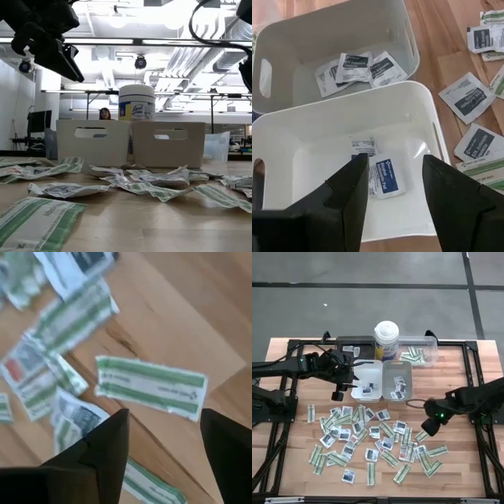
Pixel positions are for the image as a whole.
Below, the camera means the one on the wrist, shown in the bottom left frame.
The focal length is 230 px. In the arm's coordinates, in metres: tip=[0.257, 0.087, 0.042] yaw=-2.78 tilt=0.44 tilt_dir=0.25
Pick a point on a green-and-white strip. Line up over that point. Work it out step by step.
Green-and-white strip: pixel (151, 386)
Going straight down, the gripper lands at: (194, 383)
Offset right in the picture ≈ -0.031 m
Offset up in the picture ≈ -0.006 m
Picture right, in the arm's axes = (cos(yaw), sin(yaw)) = (cos(-2.78), sin(-2.78)) = (-0.935, -0.354)
Picture up, in the arm's axes = (-sin(yaw), cos(yaw)) = (0.354, -0.935)
Move = offset right × picture right + offset up × picture up = -0.031 × (-0.935, -0.354) + (-0.006) × (0.354, -0.935) = (0.027, 0.017) m
Target = tip + move = (0.257, 0.087) + (0.027, 0.017) = (0.284, 0.104) m
Distance to move = √(0.027² + 0.017²) = 0.032 m
Lined up before moving (within 0.02 m)? 0.032 ≥ 0.02, so no
